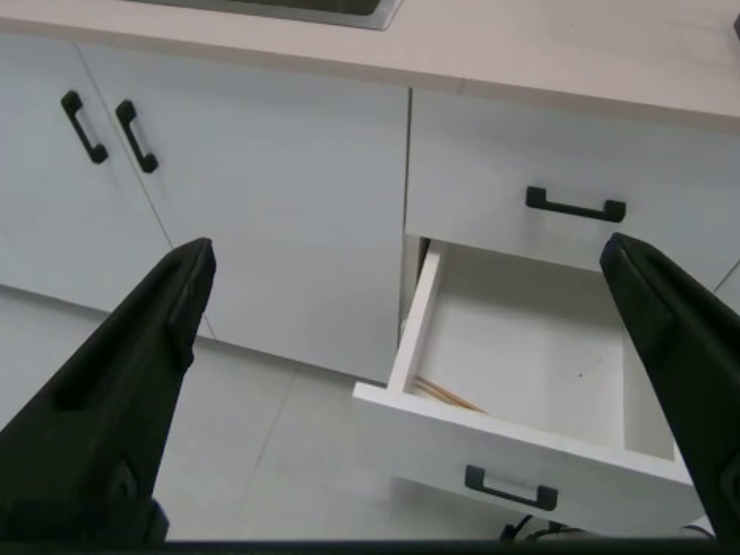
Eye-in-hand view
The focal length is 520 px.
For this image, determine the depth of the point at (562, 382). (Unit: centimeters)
72.9 cm
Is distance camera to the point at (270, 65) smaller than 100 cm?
yes
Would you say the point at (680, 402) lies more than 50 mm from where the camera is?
yes
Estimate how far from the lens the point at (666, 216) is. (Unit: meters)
0.546 m
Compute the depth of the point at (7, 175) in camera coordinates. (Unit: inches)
32.6 in
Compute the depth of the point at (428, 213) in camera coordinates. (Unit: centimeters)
63.4 cm
